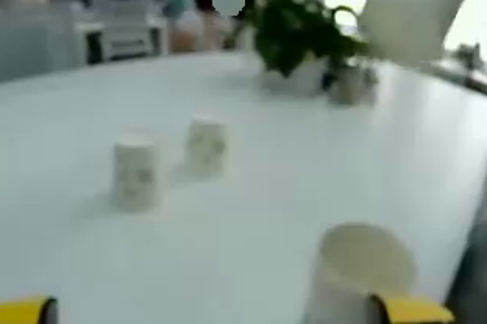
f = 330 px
**Question:** Sorting objects by depth in ascending order, with depth measured from the camera, which comes last, the white cup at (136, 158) or the green plant?
**Answer:** The green plant

**Question:** Say the white cup is blown rightward. Does it drift toward the middle or the edge of the image?
**Answer:** The middle

**Question:** A sideways reach starts at the green plant and ends at the white cup. Which image direction is that, left or right?
**Answer:** Left

